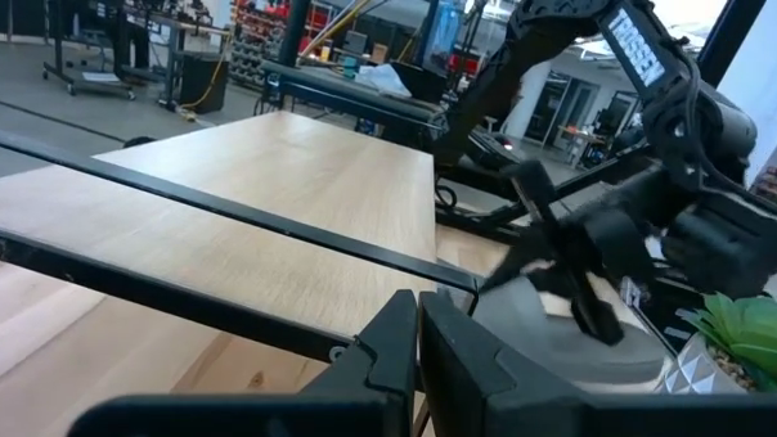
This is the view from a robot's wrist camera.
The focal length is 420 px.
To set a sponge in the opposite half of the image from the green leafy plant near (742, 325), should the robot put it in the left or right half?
left
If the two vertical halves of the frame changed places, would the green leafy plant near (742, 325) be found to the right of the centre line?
no
